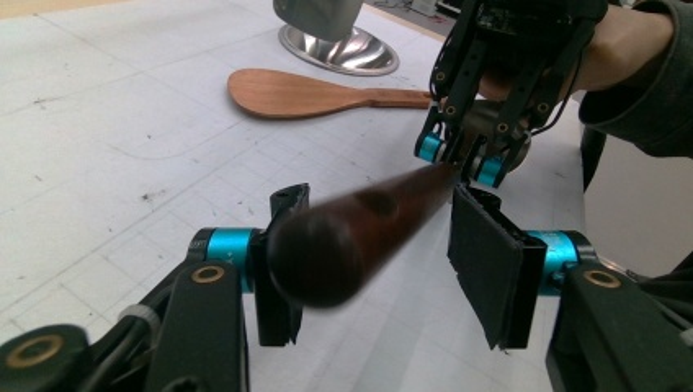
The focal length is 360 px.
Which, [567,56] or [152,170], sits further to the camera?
[152,170]

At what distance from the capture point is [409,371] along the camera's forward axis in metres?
0.168

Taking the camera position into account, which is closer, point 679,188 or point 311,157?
point 311,157

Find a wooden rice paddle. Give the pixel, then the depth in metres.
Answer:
[306,92], 0.321 metres

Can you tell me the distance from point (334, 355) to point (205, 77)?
259 millimetres

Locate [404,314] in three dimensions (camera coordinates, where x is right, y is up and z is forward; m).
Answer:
(0.031, -0.064, 0.189)

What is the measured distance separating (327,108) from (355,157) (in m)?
0.061

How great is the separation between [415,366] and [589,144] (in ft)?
1.135

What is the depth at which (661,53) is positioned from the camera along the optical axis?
0.233 m

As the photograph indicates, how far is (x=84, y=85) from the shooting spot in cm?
26.3

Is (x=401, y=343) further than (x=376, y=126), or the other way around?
(x=376, y=126)

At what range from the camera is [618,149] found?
1.352 meters

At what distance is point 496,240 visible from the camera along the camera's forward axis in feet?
0.260

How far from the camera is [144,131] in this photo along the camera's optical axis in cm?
24.4

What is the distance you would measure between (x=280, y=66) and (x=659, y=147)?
339 millimetres

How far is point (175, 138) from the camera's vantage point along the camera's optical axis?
0.246 m

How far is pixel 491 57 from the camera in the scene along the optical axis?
208mm

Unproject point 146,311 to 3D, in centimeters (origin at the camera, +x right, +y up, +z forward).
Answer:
(-3.7, -2.1, 6.5)
